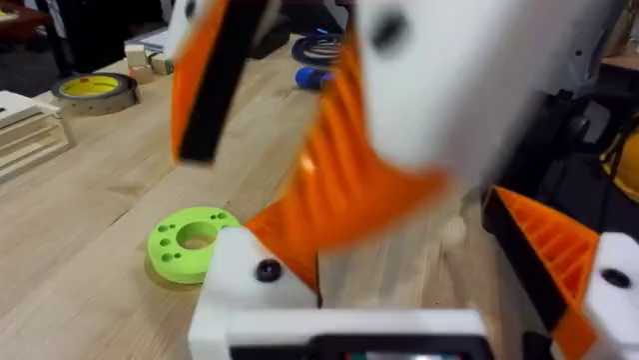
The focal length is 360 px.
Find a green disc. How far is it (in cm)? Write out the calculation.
Pixel: (183, 235)
Edge pixels: (163, 276), (209, 207)
Size in pixels = sqrt((209 - 163)^2 + (276 - 207)^2) = 83 px
Real size: about 8.4 cm
Depth = focal length * real size / size in pixels = 360 * 8.4 / 83 = 36.4 cm
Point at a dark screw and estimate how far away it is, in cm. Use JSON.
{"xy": [617, 279], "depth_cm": 9.0}
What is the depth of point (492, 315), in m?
0.329
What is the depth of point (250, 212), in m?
0.411
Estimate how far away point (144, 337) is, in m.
0.288
